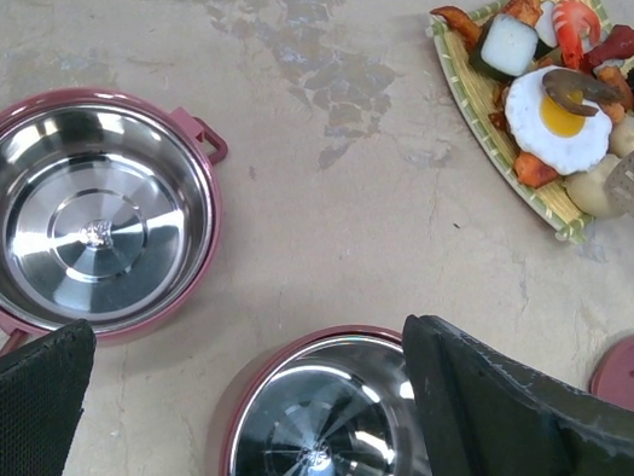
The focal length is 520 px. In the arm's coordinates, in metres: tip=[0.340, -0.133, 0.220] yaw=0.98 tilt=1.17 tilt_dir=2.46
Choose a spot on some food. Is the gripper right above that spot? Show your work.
Food: pixel (557, 117)
Spot straight below the gripper: (200, 371)
Offset right in the image ≈ 0.267 m
Offset up in the image ≈ 0.198 m
Image right, in the arm's axes = (cos(yaw), sin(yaw)) = (cos(0.98), sin(0.98)) = (0.557, 0.830)
Image up, in the arm's axes = (-sin(yaw), cos(yaw)) = (-0.830, 0.557)
Move = offset right · image right + offset up · image up = 0.267 · (0.557, 0.830) + 0.198 · (-0.830, 0.557) = (-0.016, 0.332) m
New position = tip + move = (0.340, -0.133) + (-0.016, 0.332) = (0.324, 0.199) m
Length of the move = √((-0.016)² + 0.332²) = 0.332 m
Lined up (within 0.02 m)? 0.332 ≥ 0.02, so no
